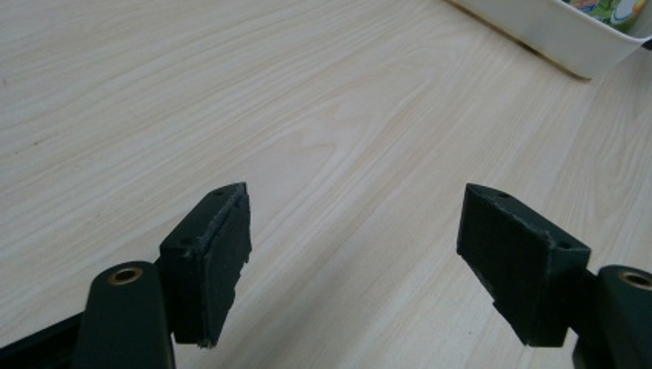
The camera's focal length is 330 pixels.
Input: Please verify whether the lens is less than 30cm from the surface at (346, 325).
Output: yep
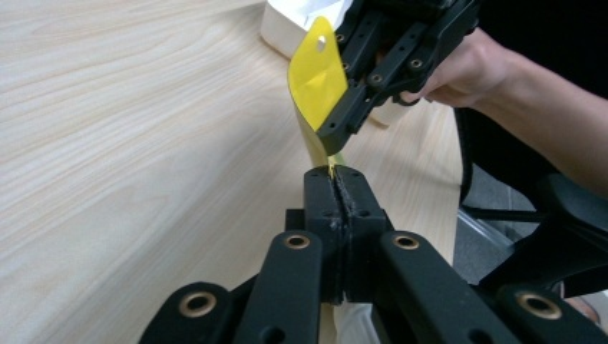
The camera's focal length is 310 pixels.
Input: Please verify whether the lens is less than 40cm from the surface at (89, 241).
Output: yep
